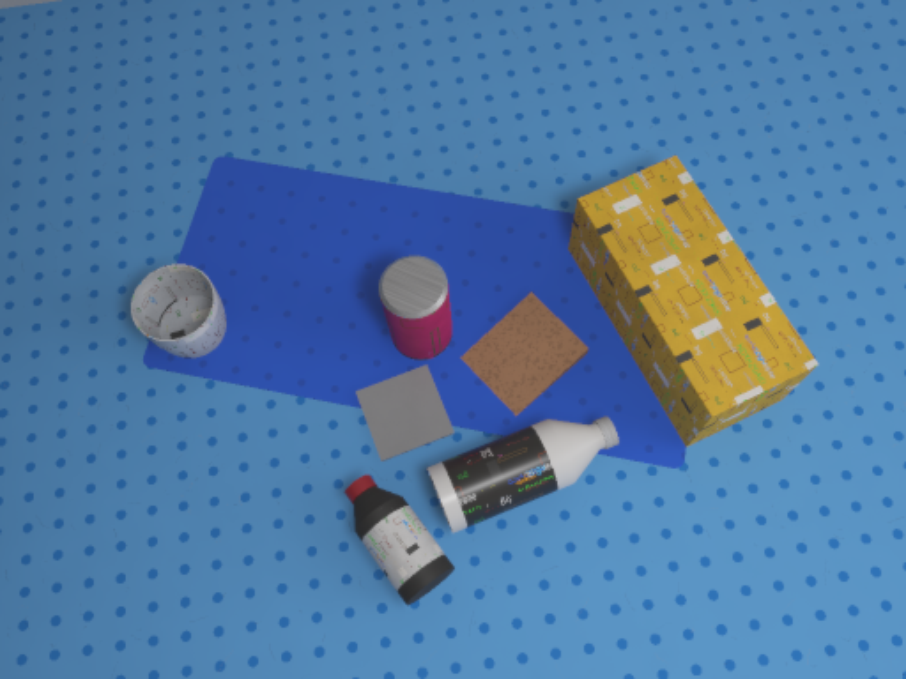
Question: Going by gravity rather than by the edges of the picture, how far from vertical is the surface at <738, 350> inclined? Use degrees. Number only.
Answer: 90

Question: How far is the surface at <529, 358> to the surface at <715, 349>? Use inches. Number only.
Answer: 7.7

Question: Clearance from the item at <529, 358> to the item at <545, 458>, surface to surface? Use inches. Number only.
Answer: 1.3

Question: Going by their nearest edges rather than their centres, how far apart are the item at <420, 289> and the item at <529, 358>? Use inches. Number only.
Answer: 0.7

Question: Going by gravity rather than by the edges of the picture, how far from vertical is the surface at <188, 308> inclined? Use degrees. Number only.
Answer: 89

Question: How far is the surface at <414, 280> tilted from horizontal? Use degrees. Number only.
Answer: 0

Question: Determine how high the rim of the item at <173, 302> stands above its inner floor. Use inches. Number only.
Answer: 2.5

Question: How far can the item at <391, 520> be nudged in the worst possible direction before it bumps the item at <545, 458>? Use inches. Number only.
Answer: 0.7

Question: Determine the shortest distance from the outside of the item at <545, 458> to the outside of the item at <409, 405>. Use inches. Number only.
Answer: 1.5

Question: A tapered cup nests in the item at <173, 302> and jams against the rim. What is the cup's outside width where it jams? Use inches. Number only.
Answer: 3.2

